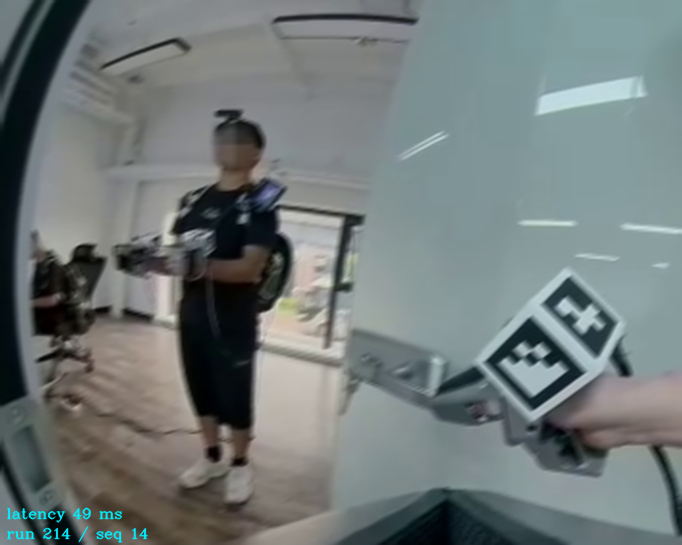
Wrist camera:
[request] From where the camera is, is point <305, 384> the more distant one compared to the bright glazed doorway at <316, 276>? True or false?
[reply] false
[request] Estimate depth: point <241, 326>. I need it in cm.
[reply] around 128 cm
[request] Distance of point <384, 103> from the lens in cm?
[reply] around 335 cm
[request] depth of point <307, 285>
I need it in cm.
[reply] around 397 cm
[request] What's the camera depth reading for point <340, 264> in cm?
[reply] around 383 cm
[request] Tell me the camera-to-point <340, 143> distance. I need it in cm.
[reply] around 347 cm
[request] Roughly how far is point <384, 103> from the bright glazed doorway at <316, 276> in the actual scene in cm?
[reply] around 221 cm
